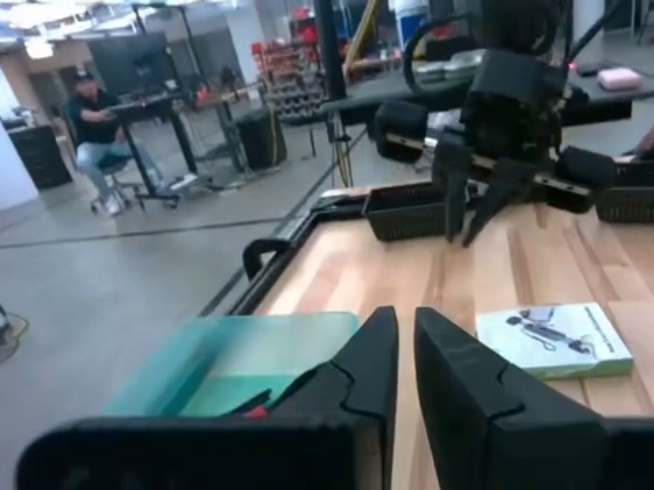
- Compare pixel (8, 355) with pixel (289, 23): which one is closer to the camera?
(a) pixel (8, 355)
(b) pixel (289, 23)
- a
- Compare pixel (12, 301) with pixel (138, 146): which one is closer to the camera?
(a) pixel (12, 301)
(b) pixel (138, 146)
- a
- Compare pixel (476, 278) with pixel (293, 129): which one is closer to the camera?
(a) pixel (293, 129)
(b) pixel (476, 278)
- b
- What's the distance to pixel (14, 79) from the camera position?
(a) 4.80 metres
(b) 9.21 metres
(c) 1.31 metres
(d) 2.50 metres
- a
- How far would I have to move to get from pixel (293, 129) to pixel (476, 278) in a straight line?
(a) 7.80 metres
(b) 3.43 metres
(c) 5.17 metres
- c
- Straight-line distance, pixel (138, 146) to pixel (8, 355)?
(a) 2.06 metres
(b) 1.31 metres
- a
